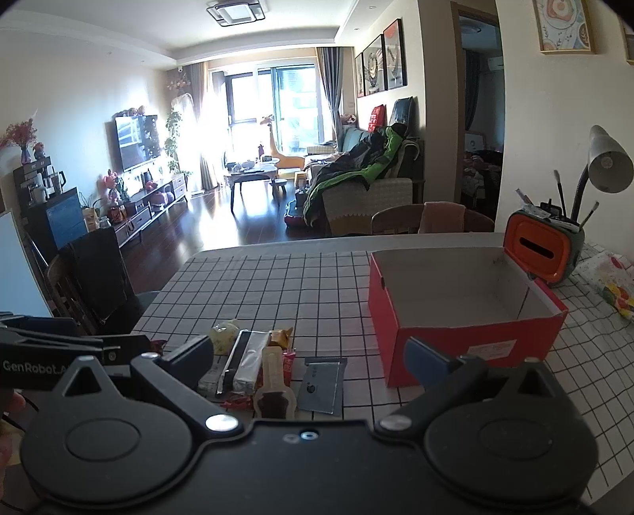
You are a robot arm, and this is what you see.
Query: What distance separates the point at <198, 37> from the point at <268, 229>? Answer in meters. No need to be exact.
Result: 3.1
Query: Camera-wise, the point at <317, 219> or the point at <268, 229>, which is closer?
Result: point at <317, 219>
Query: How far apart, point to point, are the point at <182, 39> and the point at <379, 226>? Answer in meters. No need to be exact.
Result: 4.1
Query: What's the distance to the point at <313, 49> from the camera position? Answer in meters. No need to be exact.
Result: 3.7
